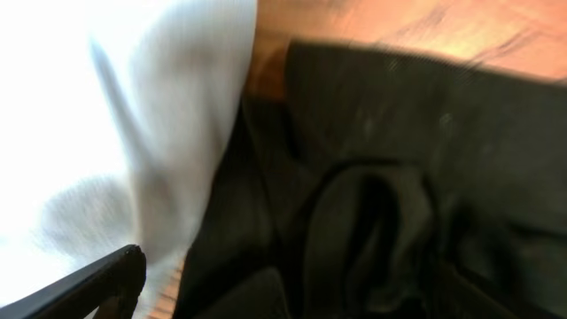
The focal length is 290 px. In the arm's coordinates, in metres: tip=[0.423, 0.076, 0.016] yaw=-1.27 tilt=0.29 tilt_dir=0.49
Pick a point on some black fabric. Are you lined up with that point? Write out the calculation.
Black fabric: at (462, 124)
Spot straight below the gripper: (284, 238)
Error right in the image ~ 0.063 m
Error up in the image ~ 0.045 m
Image right, in the arm's axes = (cos(yaw), sin(yaw)) = (cos(-1.27), sin(-1.27)) = (0.296, -0.955)
Image up, in the arm's axes = (-sin(yaw), cos(yaw)) = (0.955, 0.296)
Move = error right * image right + error up * image up = 0.063 * (0.296, -0.955) + 0.045 * (0.955, 0.296) = (0.062, -0.047) m
Goal = tip + move = (0.423, 0.076) + (0.062, -0.047) = (0.485, 0.029) m
Distance to move = sqrt(0.062**2 + (-0.047)**2) = 0.078 m
Lined up (within 0.02 m)? 0.078 >= 0.02, so no
